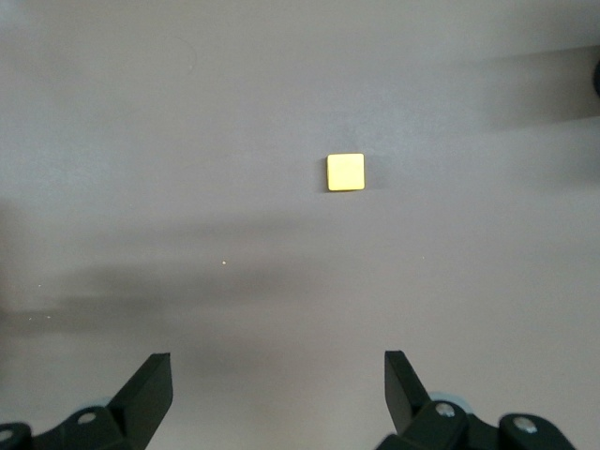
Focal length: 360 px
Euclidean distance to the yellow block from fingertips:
37.1 centimeters
